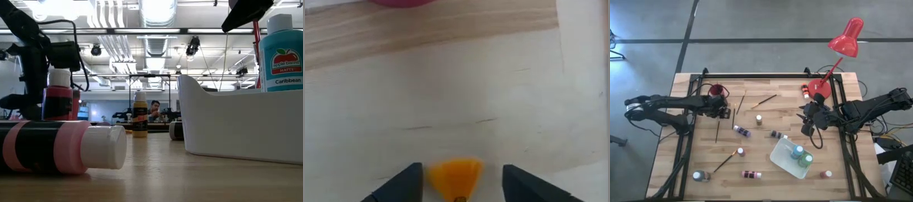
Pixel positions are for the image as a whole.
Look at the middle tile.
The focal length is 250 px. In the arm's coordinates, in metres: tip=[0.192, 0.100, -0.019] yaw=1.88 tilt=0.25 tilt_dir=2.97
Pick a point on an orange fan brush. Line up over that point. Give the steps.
Orange fan brush: pixel (456, 181)
Going straight down, the gripper lands at: (463, 173)
Error right in the image ≈ -0.007 m
Error up in the image ≈ 0.002 m
Image right, in the arm's axes = (cos(yaw), sin(yaw)) = (cos(1.88), sin(1.88)) = (-0.304, 0.953)
Image up, in the arm's axes = (-sin(yaw), cos(yaw)) = (-0.953, -0.304)
Move = error right · image right + error up · image up = -0.007 · (-0.304, 0.953) + 0.002 · (-0.953, -0.304) = (0.000, -0.007) m
Goal = tip + move = (0.192, 0.100) + (0.000, -0.007) = (0.192, 0.093) m
Length of the move = √(0.000² + (-0.007)²) = 0.007 m
Already lined up (within 0.02 m)? 0.007 < 0.02, so yes
